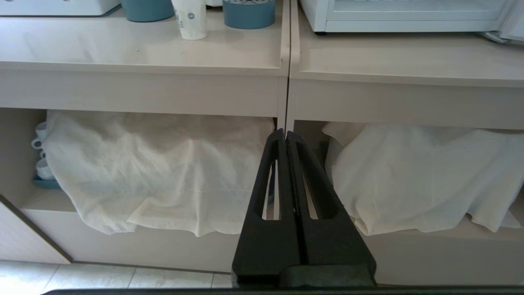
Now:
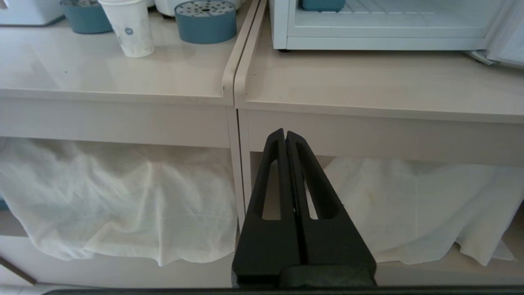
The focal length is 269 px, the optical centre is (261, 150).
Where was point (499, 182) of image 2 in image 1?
[508, 152]
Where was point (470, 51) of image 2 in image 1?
[484, 32]
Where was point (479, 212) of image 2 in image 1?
[489, 182]
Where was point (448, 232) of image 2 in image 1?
[461, 202]
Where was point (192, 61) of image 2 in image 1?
[243, 42]
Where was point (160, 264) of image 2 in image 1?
[197, 235]
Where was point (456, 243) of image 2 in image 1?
[467, 214]
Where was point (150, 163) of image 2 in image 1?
[190, 140]
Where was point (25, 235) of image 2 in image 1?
[73, 210]
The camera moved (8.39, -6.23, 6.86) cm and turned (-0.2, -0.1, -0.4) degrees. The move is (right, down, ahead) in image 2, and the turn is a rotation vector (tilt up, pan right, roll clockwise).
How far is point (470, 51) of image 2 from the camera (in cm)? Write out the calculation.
Match in image 1: (484, 32)
Lens distortion: small
Without the rotation = (484, 32) rotated by (0.2, 0.1, 0.4) degrees = (486, 32)
Disparity in y = 32 − 51 = -19 px
Pixels from centre = 32 − 150 = -118 px
Depth = (focal length × move down − pixels from centre × move ahead) / disparity = (269 × (-6.23) − (-118) × 6.86) / (-19) = (-1675.87 − (-809.48)) / (-19) = -866.39 / (-19) = 45.6 cm
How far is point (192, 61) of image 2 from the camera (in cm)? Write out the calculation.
Match in image 1: (243, 42)
Lens distortion: small
Without the rotation = (243, 42) rotated by (0.2, 0.1, 0.4) degrees = (244, 41)
Disparity in x = 244 − 192 = 52 px
Pixels from centre = 244 − 261 = -17 px
Depth = (focal length × move right − pixels from centre × move ahead) / disparity = (269 × 8.39 − (-17) × 6.86) / 52 = (2256.91 − (-116.62)) / 52 = 2373.53 / 52 = 45.6 cm
